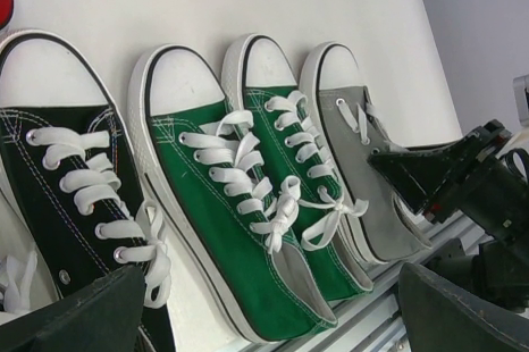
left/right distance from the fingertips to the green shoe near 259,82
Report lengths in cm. 1 centimeter left.
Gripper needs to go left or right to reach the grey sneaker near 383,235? Right.
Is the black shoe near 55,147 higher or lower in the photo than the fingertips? In the photo, the black shoe near 55,147 appears higher than the fingertips.
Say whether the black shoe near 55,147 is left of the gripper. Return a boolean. True
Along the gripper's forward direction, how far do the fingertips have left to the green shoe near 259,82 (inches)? 10 inches.
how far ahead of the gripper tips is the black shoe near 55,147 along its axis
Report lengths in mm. 109 millimeters.
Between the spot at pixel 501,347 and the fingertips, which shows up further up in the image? The fingertips are further up in the image.
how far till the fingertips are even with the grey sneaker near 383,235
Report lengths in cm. 22 centimeters.
